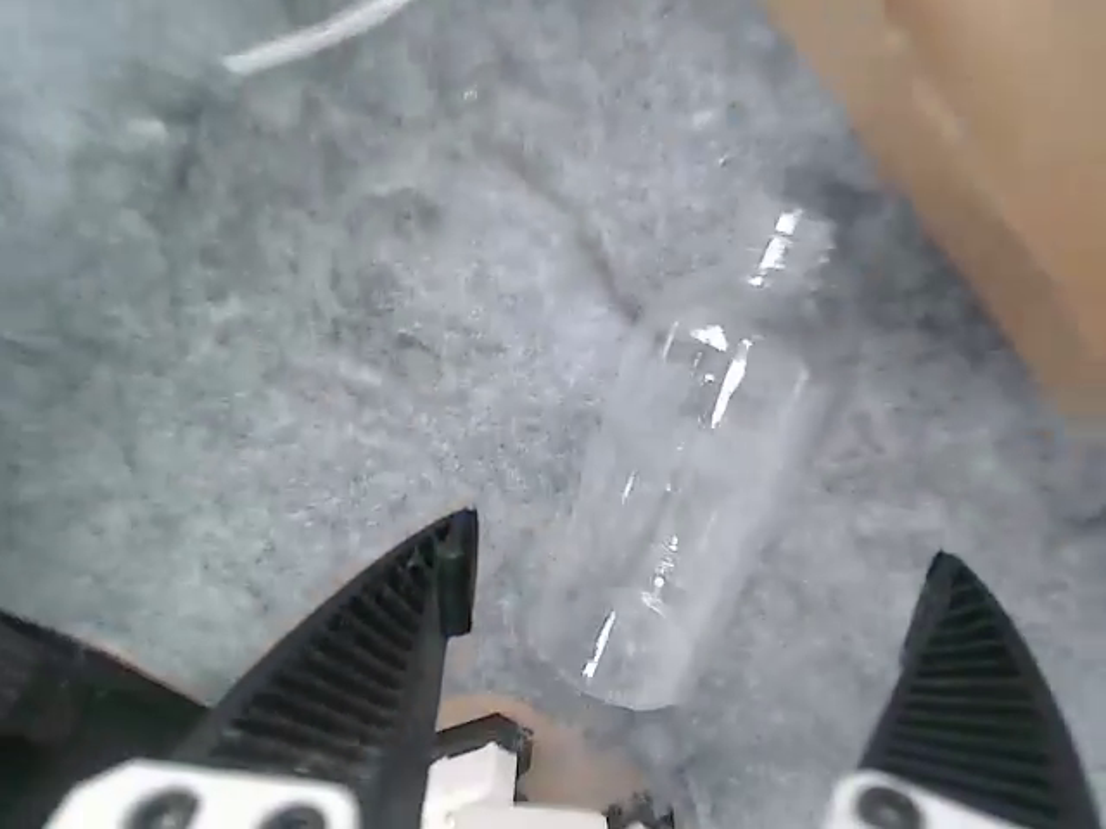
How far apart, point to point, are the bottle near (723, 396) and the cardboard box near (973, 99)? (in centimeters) 8.2
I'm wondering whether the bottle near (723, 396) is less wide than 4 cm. Nope
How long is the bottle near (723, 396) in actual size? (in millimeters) 137
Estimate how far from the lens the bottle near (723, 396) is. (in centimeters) 18.7
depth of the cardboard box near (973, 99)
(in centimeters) 16.5
